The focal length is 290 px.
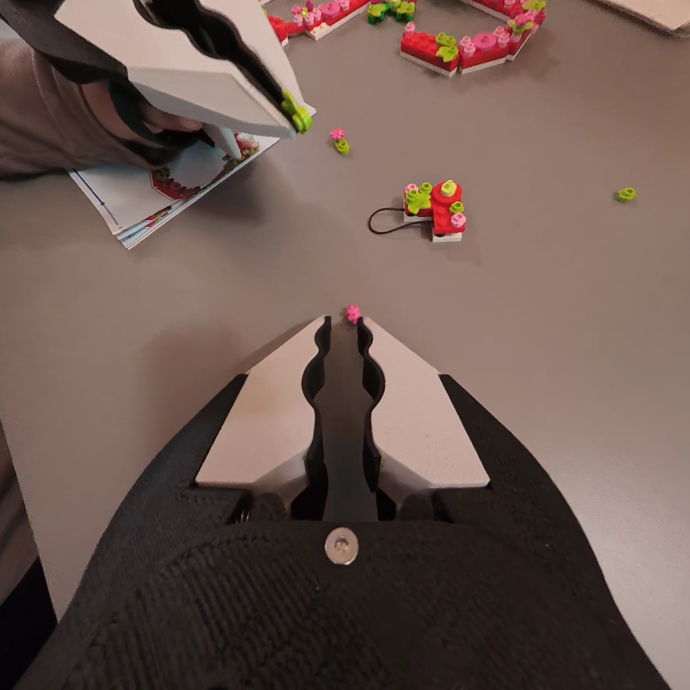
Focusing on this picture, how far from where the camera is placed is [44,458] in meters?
0.15

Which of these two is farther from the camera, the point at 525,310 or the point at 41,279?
the point at 41,279

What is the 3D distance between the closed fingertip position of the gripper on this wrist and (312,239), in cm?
6.4

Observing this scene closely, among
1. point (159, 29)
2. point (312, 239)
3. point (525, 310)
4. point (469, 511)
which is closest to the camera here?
point (469, 511)

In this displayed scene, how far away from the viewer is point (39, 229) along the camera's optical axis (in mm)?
212

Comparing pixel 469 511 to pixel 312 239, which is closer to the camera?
pixel 469 511

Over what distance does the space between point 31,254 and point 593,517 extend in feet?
1.19

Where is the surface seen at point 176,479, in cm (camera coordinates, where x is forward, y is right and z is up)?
(6.5, -3.8, -3.0)

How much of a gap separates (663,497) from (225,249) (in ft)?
0.83

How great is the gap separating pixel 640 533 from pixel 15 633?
14.32 inches

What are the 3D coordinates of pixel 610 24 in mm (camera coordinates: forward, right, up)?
(215, 196, 237)

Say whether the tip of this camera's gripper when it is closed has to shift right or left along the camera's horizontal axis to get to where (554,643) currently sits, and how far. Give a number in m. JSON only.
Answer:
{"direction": "right", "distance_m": 0.029}

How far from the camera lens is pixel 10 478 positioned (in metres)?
0.19

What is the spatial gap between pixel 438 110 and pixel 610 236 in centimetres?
14.2

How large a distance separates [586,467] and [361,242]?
15.9cm

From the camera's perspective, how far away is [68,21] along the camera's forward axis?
0.11 metres

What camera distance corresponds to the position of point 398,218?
181mm

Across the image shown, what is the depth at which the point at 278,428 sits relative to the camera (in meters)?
0.08

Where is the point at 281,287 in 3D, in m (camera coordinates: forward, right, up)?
(0.174, -0.038, 0.035)

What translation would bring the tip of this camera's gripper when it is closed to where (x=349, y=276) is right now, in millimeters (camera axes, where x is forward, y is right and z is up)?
(18, 3, 27)

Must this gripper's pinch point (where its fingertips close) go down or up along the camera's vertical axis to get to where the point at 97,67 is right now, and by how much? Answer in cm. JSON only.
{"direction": "up", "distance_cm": 9.0}

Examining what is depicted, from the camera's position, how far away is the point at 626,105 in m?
0.19

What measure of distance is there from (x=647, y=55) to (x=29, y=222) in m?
0.46

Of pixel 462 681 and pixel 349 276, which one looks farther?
pixel 349 276

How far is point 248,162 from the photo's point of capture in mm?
210

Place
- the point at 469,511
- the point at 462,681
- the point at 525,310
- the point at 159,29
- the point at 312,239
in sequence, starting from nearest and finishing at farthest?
1. the point at 462,681
2. the point at 469,511
3. the point at 159,29
4. the point at 525,310
5. the point at 312,239

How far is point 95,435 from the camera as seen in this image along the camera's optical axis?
156 millimetres
